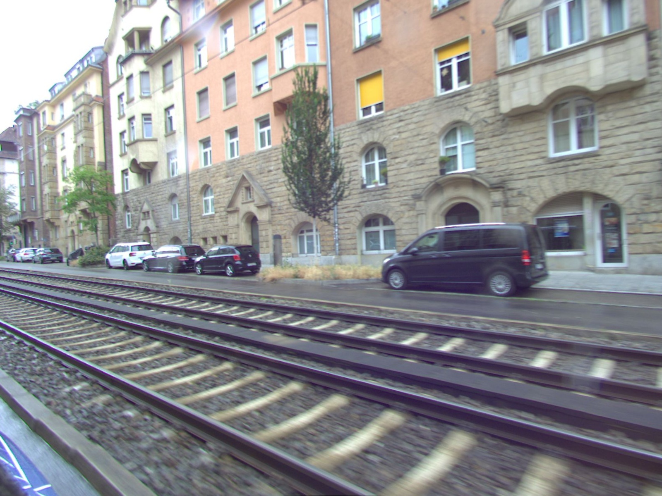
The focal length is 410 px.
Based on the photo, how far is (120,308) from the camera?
10020mm

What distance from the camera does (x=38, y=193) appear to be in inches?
2143

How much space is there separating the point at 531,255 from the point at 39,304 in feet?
43.4

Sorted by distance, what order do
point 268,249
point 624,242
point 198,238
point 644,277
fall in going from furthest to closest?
point 198,238, point 268,249, point 624,242, point 644,277

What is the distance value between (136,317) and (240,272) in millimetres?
10116

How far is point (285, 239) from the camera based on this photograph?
23037 millimetres

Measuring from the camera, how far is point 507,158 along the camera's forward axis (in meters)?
15.0

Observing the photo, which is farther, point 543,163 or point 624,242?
point 543,163

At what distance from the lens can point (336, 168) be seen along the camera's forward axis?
1684cm

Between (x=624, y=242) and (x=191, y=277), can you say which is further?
(x=191, y=277)

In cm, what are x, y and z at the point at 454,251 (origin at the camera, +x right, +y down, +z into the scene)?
(347, 9, 1150)

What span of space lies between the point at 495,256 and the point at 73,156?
1912 inches

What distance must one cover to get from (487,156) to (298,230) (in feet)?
36.0

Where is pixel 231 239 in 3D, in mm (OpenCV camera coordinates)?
(-6286, -541, 26090)

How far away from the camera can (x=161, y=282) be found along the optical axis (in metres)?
17.5

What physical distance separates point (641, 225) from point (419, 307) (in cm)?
859

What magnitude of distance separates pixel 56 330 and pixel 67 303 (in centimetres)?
383

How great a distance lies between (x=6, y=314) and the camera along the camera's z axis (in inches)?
408

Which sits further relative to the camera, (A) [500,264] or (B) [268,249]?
(B) [268,249]

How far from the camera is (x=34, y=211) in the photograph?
54862 millimetres

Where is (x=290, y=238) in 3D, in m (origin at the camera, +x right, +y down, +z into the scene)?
(-2.25, -0.51, 22.86)

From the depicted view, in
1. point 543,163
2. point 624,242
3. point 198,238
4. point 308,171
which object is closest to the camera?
point 624,242

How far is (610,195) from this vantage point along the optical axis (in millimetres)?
12948
